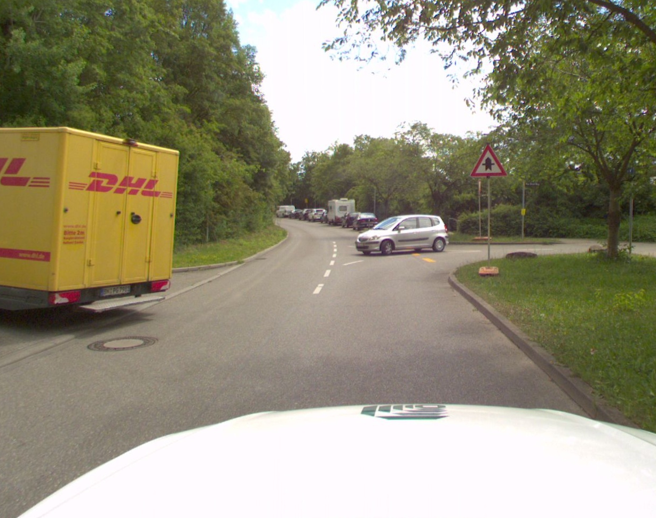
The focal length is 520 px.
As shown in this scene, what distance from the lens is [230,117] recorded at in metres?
25.6

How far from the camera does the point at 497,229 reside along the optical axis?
93.4 feet

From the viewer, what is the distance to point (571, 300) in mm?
7615

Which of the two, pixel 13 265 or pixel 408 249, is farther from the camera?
pixel 408 249

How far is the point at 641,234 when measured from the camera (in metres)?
22.4

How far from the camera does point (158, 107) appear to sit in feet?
63.8

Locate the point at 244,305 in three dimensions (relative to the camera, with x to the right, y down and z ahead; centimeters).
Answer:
(-137, 76, 936)

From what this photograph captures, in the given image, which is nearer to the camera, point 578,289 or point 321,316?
point 321,316

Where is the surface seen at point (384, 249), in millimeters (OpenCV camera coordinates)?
(2223, -370, 19467)

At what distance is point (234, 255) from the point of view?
695 inches

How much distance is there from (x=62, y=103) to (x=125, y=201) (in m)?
13.0

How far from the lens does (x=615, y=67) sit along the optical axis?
599 centimetres

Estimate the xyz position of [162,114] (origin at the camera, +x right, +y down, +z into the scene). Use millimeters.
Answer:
(-5955, -5299, 19682)

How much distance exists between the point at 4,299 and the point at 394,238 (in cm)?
1386

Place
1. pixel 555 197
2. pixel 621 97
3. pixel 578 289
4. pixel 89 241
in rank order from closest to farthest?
pixel 621 97, pixel 89 241, pixel 578 289, pixel 555 197

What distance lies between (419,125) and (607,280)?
17.7m

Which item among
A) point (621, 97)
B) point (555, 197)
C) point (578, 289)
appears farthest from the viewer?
point (555, 197)

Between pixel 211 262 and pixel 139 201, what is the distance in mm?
7999

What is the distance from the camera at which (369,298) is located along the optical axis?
9562 mm

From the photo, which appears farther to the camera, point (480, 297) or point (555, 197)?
point (555, 197)

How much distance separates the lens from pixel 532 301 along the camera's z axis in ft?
25.8

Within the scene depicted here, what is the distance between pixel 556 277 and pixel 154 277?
773cm

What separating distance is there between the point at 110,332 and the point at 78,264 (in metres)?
1.05
